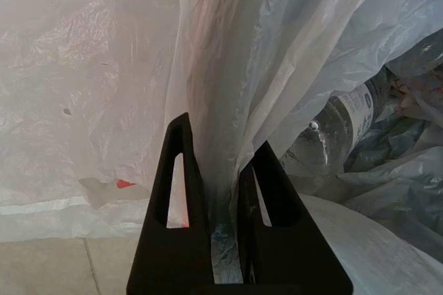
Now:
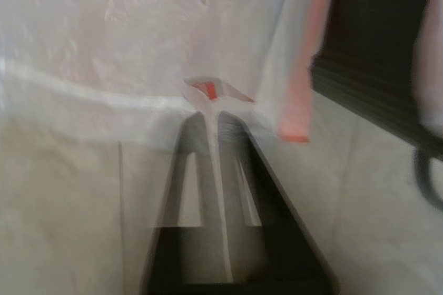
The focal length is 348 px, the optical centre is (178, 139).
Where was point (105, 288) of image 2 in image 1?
out of view
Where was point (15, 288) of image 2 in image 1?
out of view
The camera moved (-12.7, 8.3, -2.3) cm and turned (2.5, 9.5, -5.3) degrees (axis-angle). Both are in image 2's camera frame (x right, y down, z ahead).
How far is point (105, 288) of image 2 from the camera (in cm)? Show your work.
In image 1: out of view, so can't triangulate
Estimated depth: about 50.8 cm
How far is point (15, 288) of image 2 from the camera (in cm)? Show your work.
In image 1: out of view, so can't triangulate
Estimated depth: about 47.9 cm
